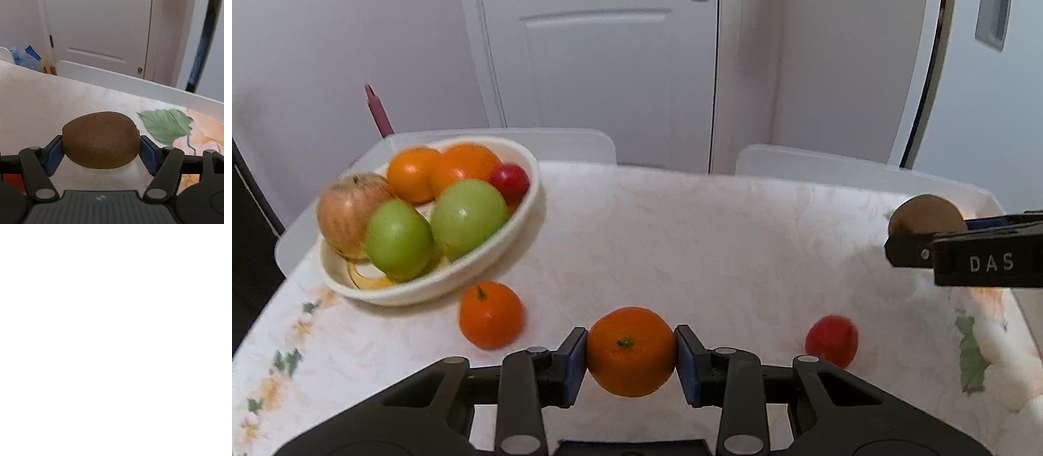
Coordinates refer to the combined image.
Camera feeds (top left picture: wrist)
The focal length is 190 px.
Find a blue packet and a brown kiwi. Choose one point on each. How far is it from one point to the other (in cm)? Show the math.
Blue packet: at (26, 57), depth ≈ 100.6 cm
Brown kiwi: at (101, 140), depth ≈ 11.6 cm
Difference in the image plane ≈ 48.6 cm
Depth difference = 100.6 − 11.6 = 89.0 cm
Total distance = √(difference in the image plane² + depth difference²) = √(48.6² + 89.0²) = 101.4 cm
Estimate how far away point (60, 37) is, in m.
1.40
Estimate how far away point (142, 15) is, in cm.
101.6
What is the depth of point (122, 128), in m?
0.12
